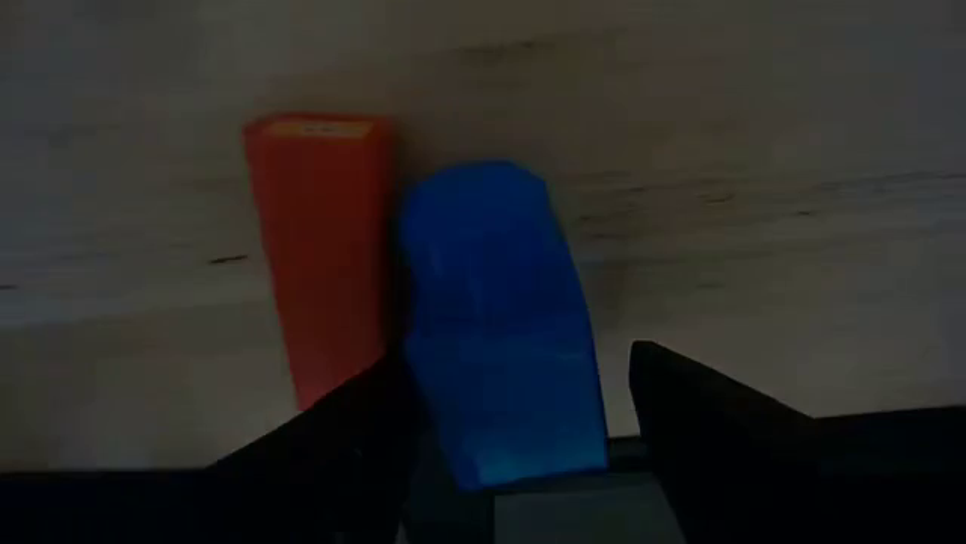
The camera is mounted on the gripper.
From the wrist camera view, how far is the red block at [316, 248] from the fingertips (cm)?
5.2 centimeters.

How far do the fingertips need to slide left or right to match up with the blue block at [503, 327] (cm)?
0.7 centimeters left.

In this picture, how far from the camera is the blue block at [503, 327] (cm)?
8.5 centimeters.

